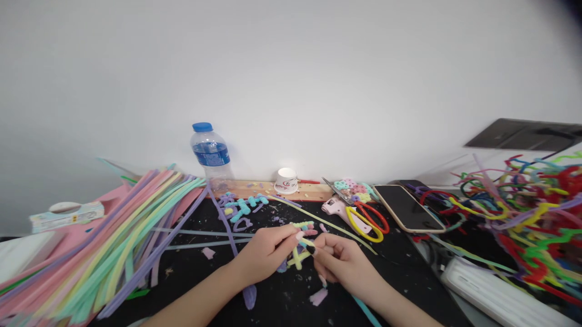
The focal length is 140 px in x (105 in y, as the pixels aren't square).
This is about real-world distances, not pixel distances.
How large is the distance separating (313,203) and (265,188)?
141 millimetres

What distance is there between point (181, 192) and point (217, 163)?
133mm

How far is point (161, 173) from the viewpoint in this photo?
0.354 metres

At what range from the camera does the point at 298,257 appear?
21.3 centimetres

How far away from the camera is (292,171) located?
38.2 centimetres

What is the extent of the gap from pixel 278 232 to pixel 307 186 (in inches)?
9.24

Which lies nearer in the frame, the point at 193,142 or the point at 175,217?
the point at 193,142

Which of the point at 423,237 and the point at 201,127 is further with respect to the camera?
the point at 423,237

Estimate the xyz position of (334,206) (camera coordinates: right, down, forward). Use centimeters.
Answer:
(10.4, 13.5, 33.9)

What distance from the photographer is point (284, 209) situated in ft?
1.136

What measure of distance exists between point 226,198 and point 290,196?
0.527ft

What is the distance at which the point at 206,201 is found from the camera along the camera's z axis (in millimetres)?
344

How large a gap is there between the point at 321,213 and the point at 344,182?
150 millimetres

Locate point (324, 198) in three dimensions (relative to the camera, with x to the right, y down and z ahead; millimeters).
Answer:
(92, 127, 394)

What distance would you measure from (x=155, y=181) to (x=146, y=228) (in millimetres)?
139

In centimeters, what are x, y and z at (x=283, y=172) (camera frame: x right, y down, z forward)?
(-1.9, 2.8, 36.9)

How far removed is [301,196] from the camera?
389mm

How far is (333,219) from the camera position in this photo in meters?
0.330

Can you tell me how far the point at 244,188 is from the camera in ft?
1.326

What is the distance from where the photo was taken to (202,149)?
0.320m
